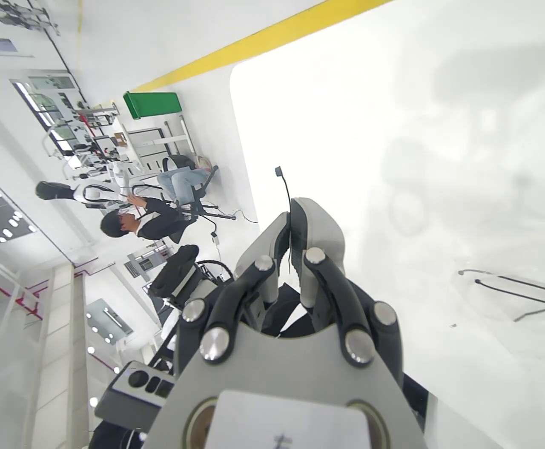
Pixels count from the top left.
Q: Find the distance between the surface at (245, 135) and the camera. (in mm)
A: I'd estimate 443 mm.
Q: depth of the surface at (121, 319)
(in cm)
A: About 534 cm from the camera.
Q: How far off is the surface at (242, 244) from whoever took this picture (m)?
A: I'd say 2.69 m.
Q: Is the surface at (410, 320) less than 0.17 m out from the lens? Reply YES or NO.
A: NO
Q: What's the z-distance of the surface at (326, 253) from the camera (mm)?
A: About 97 mm from the camera.
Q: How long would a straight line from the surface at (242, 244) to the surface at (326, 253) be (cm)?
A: Around 272 cm, point to point.
